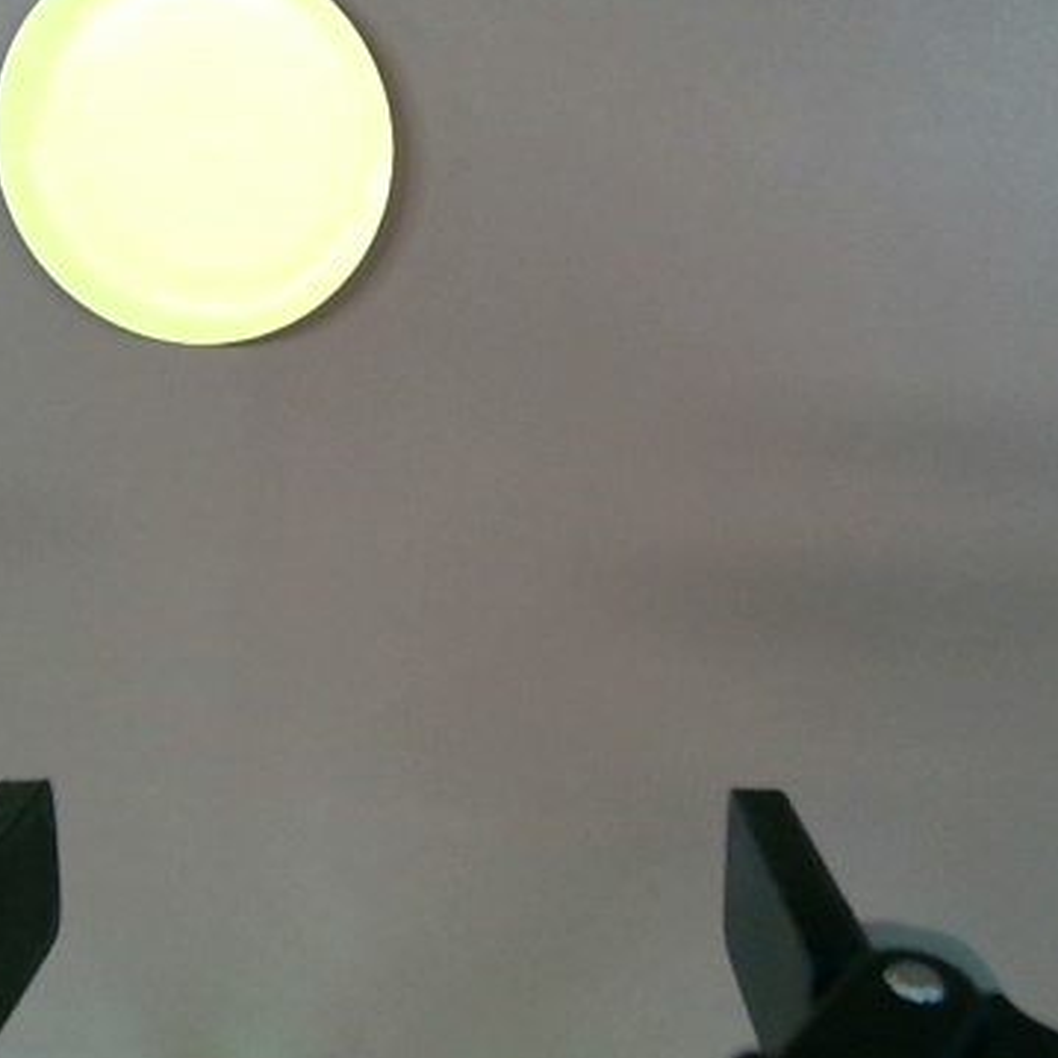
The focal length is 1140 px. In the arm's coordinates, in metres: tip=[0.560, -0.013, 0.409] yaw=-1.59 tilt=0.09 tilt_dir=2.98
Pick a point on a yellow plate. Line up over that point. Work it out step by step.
Yellow plate: pixel (193, 125)
Going straight down, the gripper lands at: (458, 355)
Gap right in the image: about -0.123 m
Gap up in the image: about 0.113 m
Image right, in the arm's axes = (cos(yaw), sin(yaw)) = (cos(-1.59), sin(-1.59)) = (-0.019, -1.000)
Image up, in the arm's axes = (-sin(yaw), cos(yaw)) = (1.000, -0.019)
Move = gap right * image right + gap up * image up = -0.123 * (-0.019, -1.000) + 0.113 * (1.000, -0.019) = (0.115, 0.121) m
New position = tip + move = (0.560, -0.013) + (0.115, 0.121) = (0.675, 0.108) m
Length of the move = sqrt(0.115^2 + 0.121^2) = 0.167 m
Already lined up (within 0.02 m)? 0.167 >= 0.02, so no
